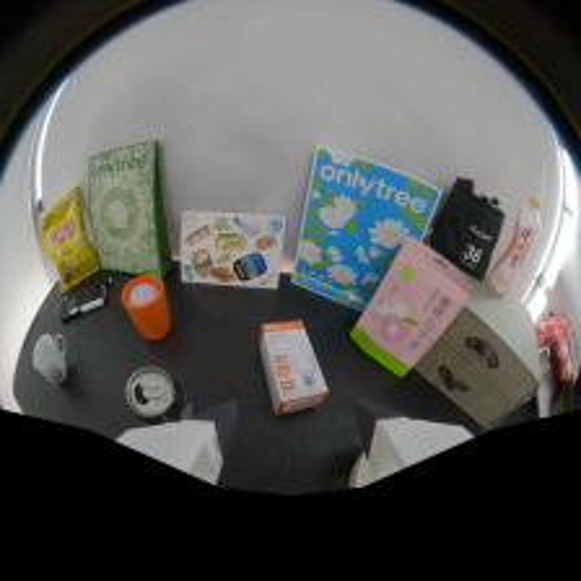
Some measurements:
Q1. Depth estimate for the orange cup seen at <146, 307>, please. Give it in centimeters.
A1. ~27.0 cm

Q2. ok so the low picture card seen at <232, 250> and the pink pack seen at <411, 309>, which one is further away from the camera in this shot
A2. the low picture card

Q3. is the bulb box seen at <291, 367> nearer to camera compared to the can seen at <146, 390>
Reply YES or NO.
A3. NO

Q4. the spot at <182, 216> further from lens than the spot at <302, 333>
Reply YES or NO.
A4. YES

